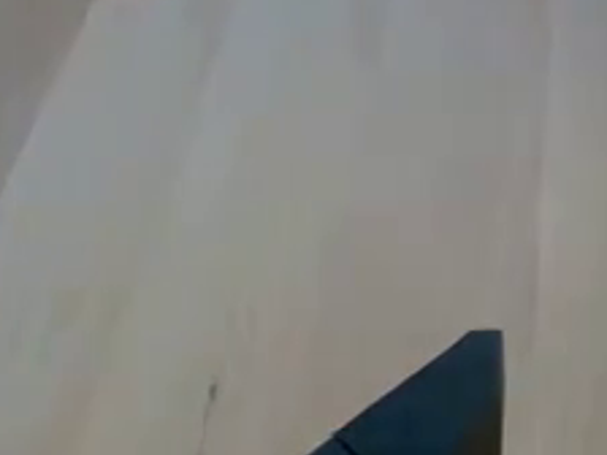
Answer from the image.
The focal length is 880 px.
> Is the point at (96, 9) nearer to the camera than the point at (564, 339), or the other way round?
Looking at the point at (564, 339) and the point at (96, 9), the camera sits closer to the point at (564, 339).
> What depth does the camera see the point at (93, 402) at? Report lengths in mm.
In this image, the depth of the point at (93, 402) is roughly 196mm.
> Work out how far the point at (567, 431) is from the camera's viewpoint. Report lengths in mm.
The point at (567, 431) is at a depth of 154mm.
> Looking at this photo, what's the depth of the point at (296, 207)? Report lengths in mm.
Measured from the camera, the point at (296, 207) is 208mm away.
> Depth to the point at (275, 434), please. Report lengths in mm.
Seen from the camera, the point at (275, 434) lies at a depth of 176mm.
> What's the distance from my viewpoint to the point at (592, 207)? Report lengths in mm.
Relative to the camera, the point at (592, 207) sits at a depth of 179mm.
